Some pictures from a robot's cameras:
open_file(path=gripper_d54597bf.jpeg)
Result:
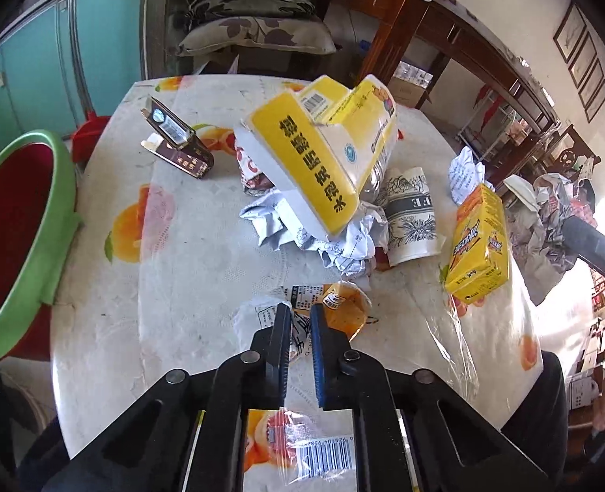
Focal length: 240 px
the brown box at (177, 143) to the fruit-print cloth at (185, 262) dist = 0.086 meters
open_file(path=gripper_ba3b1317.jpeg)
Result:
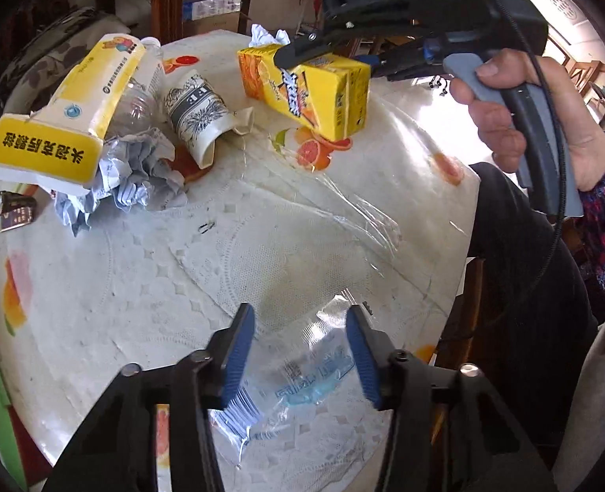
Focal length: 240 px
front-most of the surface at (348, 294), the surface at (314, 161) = the surface at (348, 294)
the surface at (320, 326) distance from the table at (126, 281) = 0.127 meters
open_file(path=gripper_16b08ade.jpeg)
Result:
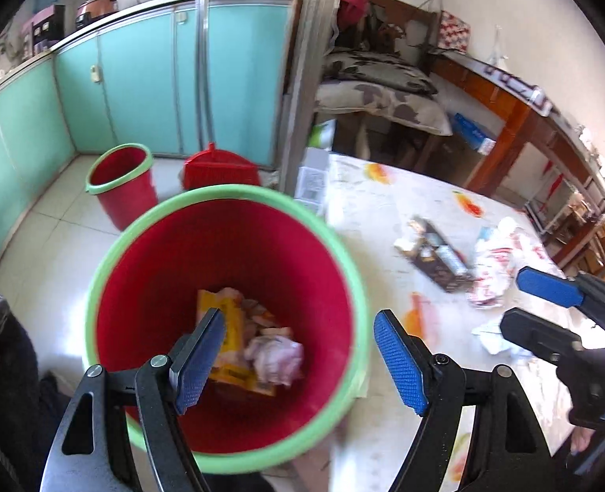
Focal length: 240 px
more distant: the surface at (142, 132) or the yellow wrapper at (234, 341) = the surface at (142, 132)
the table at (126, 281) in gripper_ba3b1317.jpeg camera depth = 0.124 meters
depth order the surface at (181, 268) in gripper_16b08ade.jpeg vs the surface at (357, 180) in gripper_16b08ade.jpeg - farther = the surface at (357, 180) in gripper_16b08ade.jpeg
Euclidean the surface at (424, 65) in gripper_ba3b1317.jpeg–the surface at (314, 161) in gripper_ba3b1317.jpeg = 0.128 meters
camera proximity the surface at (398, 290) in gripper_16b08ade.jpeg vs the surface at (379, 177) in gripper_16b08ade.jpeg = the surface at (398, 290) in gripper_16b08ade.jpeg
